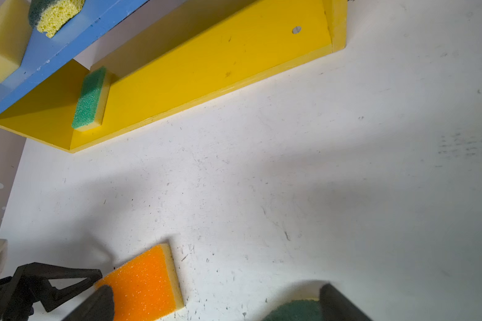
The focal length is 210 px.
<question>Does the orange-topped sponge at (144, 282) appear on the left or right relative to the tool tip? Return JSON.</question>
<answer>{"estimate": "left"}</answer>
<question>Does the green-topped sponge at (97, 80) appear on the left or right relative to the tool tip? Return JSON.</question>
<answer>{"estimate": "left"}</answer>
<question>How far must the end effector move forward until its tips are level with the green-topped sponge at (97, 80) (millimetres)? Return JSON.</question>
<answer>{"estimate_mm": 382}</answer>
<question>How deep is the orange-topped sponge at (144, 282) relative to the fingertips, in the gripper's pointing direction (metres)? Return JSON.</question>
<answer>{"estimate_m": 0.103}</answer>
